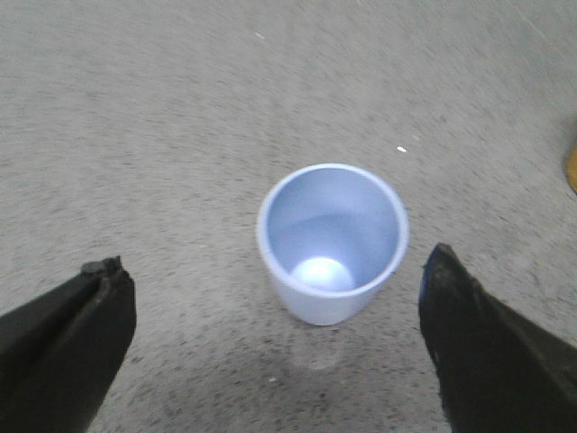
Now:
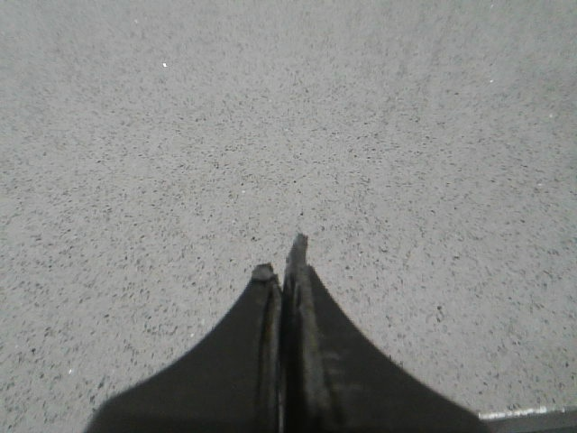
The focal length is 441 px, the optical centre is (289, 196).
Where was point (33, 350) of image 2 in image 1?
out of view
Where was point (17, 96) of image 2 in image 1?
out of view
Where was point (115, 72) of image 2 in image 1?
out of view
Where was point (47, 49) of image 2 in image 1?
out of view
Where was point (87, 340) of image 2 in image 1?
out of view
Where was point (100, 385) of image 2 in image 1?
out of view
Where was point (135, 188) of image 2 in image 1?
out of view
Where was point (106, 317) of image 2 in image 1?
out of view
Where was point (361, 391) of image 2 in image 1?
on the gripper
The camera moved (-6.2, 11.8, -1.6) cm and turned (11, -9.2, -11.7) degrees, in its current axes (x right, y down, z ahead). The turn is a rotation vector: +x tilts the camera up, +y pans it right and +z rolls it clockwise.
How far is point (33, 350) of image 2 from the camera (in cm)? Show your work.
Same point in image 1: out of view, so can't triangulate
Estimated depth ≈ 25.9 cm
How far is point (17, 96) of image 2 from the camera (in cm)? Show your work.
Same point in image 1: out of view, so can't triangulate
Estimated depth ≈ 43.1 cm
